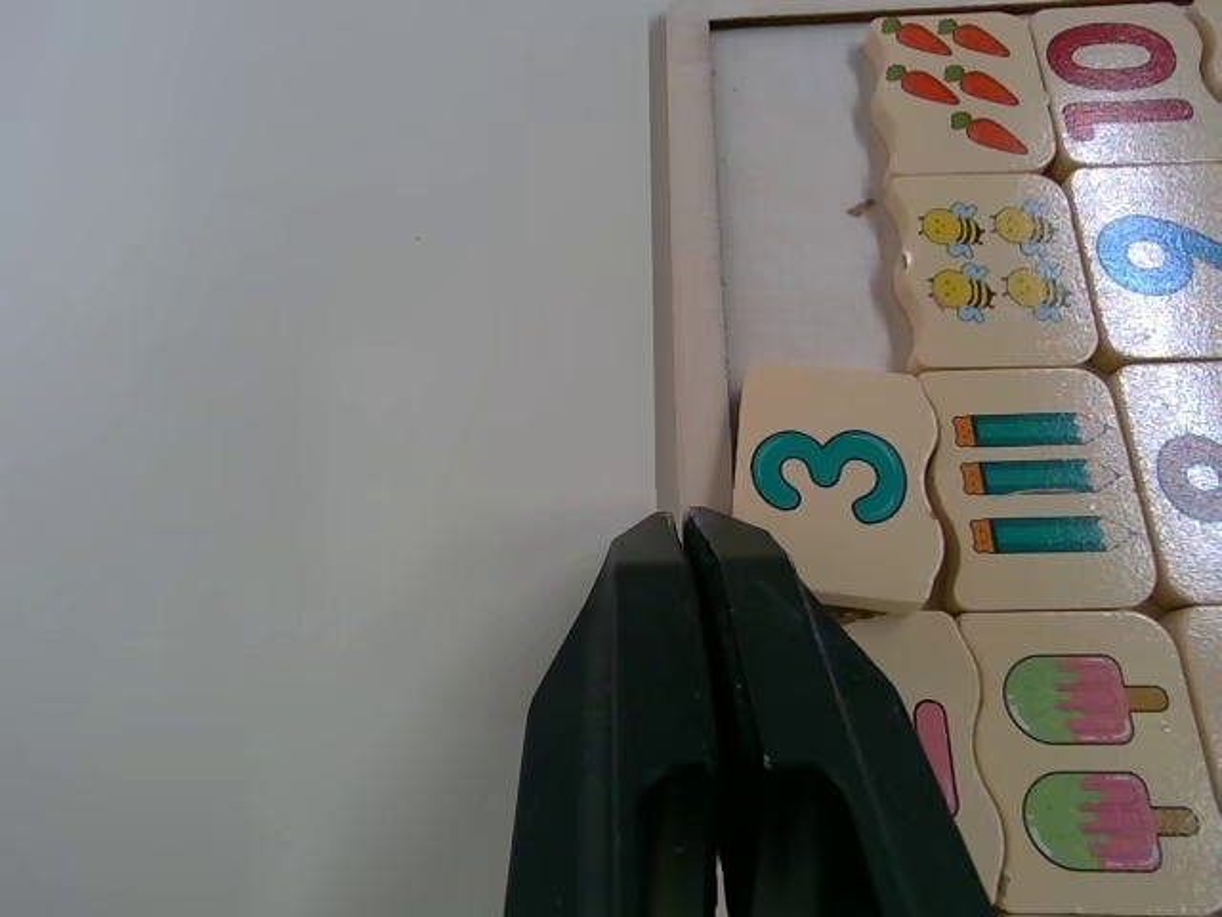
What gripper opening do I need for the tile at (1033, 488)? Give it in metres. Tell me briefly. Roughly 0.027 m.
